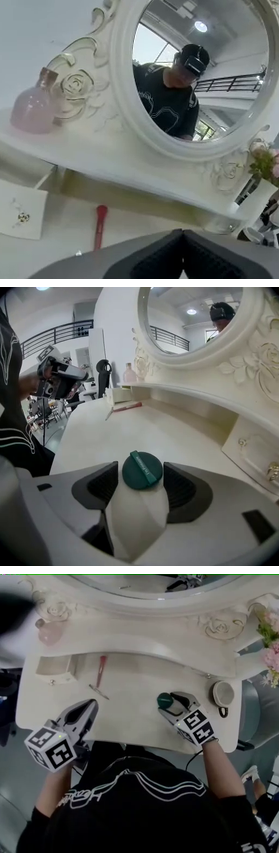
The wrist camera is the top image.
more remote of point (120, 217) and point (172, 163): point (172, 163)
point (242, 34) range from camera: 132.5 inches
line length point (172, 163) to point (206, 86): 228.5 inches
farther-by point (275, 128) vs point (78, 77): 5.6 inches
Distance (point (120, 217), point (78, 77)): 11.8 inches
